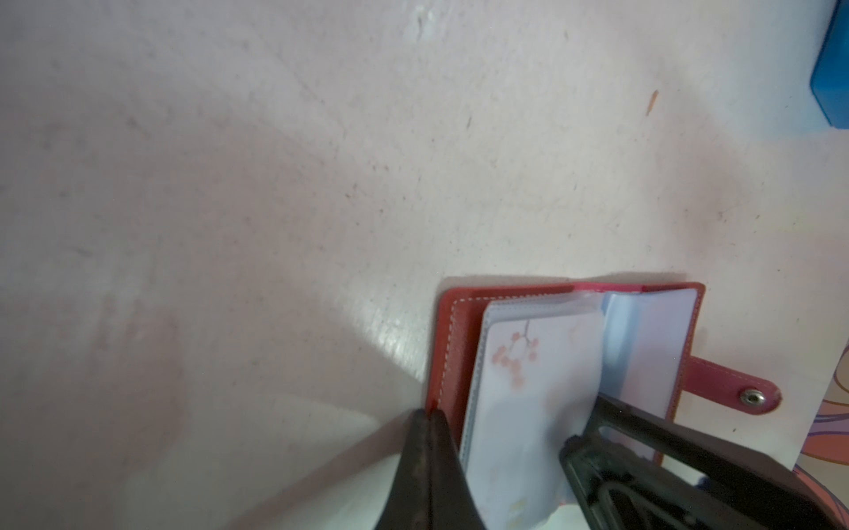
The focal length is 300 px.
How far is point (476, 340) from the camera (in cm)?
9.6
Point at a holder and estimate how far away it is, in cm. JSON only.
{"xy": [449, 338], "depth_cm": 9.1}
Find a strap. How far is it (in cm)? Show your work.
Pixel: (730, 389)
Edges: (726, 406), (737, 371)
Span in the image = √((737 - 726)² + (406 - 371)²) = 37 px
True span ≈ 2.0 cm
Depth = focal length · true span / span in the image = 300 · 2.0 / 37 = 16.2 cm
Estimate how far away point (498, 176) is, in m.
0.09
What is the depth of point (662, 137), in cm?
12.1
